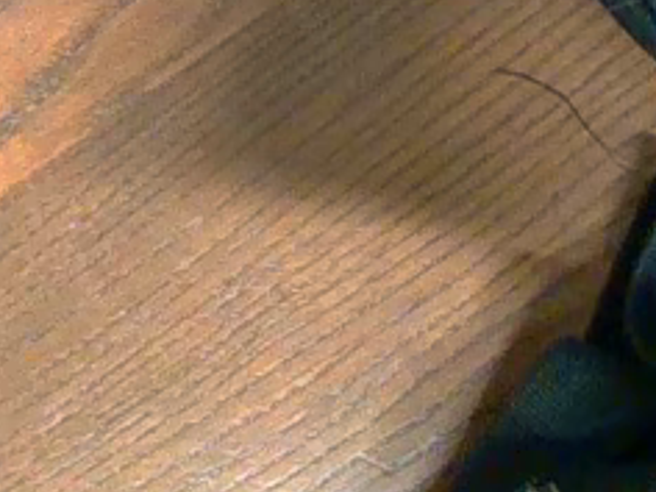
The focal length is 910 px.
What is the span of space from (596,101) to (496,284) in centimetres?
4.4

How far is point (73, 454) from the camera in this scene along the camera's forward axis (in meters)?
0.210

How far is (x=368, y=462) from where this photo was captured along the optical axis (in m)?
0.200

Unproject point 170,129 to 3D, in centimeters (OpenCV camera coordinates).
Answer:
(-3.8, -2.8, 21.2)

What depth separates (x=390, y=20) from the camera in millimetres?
206

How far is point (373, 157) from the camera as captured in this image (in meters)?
0.204

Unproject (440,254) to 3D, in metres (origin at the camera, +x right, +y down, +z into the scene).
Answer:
(0.023, 0.002, 0.201)

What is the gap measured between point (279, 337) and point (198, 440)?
0.100 feet

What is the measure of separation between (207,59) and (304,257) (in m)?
0.052

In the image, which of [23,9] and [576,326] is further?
[23,9]

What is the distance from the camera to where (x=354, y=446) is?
0.659ft

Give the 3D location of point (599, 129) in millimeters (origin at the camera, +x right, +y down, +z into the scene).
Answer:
(55, -24, 198)

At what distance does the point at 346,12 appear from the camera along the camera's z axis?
0.208 meters

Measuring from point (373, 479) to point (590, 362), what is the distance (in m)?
0.054

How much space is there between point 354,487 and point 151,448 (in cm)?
4.7

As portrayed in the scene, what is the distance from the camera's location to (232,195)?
0.685 feet

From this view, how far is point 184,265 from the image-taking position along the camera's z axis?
209 millimetres

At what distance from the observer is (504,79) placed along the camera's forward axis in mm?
201
